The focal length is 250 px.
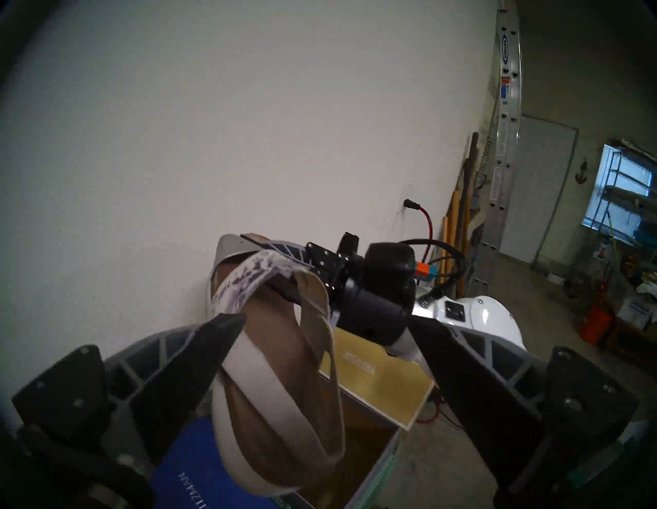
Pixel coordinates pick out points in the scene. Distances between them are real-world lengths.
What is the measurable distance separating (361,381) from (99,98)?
55.9 cm

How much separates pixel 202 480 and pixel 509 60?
2.322 m

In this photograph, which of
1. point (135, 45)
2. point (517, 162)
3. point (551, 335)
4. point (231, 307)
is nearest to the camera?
point (231, 307)

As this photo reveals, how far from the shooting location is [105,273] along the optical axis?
25.9 centimetres

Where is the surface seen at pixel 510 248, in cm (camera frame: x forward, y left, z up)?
(392.1, -311.9, 7.6)

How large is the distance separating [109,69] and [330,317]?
1.074 feet

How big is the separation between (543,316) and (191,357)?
3.714 meters

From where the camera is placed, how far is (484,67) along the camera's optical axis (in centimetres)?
123.6

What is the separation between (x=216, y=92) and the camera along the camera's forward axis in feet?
0.942

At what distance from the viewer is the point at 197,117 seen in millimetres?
282

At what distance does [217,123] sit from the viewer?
305 millimetres

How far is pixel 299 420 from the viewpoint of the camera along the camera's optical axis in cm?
11.1

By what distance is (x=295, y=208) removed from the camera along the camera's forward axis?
475 millimetres

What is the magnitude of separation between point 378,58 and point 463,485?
72.28 inches

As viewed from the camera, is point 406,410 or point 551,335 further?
point 551,335

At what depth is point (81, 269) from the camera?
235 mm

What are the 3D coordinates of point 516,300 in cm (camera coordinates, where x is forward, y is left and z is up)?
(287.6, -239.6, -59.7)

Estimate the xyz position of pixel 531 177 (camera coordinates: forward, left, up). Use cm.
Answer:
(337.4, -314.0, 115.9)

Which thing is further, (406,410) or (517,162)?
(517,162)

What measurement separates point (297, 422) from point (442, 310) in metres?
0.168

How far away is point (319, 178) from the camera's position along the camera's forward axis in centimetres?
49.8

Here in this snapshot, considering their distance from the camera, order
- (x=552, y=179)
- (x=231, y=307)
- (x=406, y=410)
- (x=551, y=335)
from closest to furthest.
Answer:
1. (x=231, y=307)
2. (x=406, y=410)
3. (x=551, y=335)
4. (x=552, y=179)

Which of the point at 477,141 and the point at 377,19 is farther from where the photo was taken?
the point at 477,141
